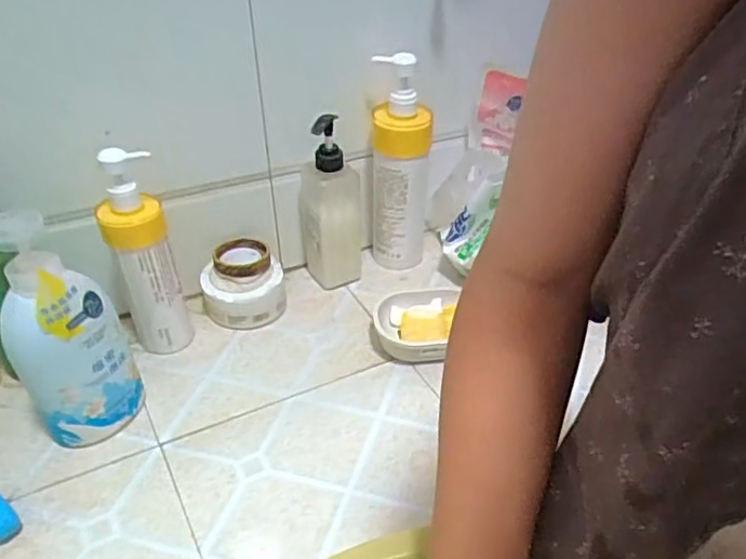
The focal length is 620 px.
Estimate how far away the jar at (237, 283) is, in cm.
81.0
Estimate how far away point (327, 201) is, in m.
0.792
